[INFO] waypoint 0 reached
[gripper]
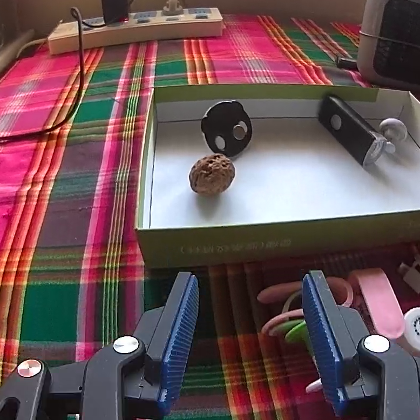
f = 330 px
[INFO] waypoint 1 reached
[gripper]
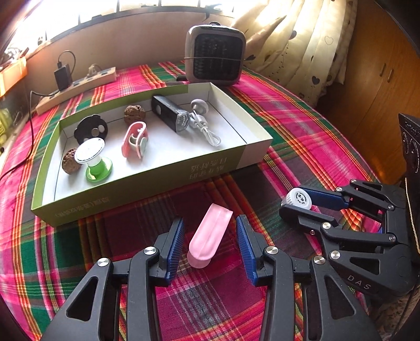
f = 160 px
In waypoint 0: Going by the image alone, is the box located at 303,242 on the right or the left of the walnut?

right

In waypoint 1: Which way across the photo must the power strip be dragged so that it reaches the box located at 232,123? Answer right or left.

right

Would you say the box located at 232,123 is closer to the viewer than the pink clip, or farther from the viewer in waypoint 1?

farther

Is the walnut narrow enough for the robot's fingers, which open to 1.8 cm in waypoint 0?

no

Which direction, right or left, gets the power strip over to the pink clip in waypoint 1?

right

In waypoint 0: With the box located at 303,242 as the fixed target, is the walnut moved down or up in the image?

down

